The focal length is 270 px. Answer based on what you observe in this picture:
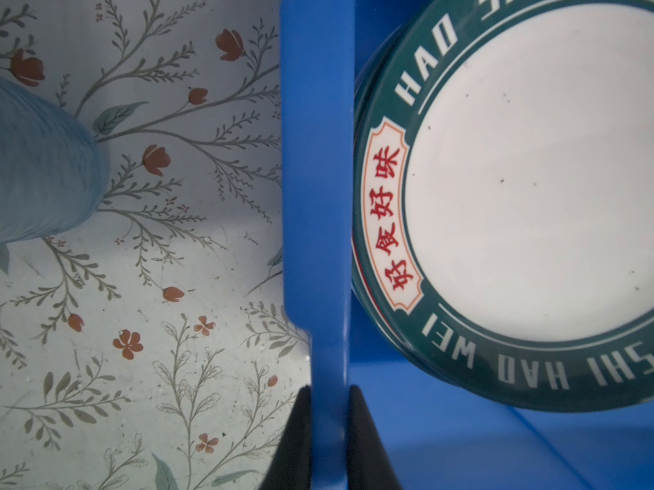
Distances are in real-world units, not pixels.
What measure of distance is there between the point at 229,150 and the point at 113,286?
0.103 meters

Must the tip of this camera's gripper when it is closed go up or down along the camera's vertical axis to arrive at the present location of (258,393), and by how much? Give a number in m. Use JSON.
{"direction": "down", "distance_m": 0.042}

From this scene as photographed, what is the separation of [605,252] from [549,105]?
0.075 meters

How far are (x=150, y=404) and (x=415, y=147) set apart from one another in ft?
0.695

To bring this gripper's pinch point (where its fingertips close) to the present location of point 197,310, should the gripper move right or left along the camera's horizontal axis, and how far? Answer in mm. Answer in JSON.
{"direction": "left", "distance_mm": 81}

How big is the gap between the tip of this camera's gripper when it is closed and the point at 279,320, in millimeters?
91

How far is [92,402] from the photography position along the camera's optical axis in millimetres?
172

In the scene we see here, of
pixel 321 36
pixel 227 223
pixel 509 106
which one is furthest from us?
pixel 227 223

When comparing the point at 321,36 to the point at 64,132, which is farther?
the point at 64,132

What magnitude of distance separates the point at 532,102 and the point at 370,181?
8.1cm

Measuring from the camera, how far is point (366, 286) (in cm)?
13.0

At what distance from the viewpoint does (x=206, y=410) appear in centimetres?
18.1

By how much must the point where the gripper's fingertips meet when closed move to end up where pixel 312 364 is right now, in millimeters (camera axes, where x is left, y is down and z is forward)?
(4, -18, -11)

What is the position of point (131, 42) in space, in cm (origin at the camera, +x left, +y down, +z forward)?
(10.8, -10.4, 15.2)

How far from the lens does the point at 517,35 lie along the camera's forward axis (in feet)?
0.386

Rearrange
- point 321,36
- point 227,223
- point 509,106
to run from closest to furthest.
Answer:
point 321,36 → point 509,106 → point 227,223

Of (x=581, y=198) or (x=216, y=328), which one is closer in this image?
(x=581, y=198)

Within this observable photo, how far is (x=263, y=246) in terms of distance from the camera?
17.3 centimetres

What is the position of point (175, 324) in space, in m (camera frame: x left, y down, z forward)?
(0.094, 0.047, 0.172)

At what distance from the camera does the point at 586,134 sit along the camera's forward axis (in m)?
0.129

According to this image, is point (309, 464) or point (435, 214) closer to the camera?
point (309, 464)

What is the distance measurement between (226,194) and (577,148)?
0.184 meters

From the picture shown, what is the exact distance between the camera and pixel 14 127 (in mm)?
104

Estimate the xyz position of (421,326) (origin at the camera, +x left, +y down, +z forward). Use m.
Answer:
(-0.047, 0.038, 0.138)

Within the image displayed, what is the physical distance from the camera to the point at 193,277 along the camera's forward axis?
170 mm

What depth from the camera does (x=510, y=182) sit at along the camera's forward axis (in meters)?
0.134
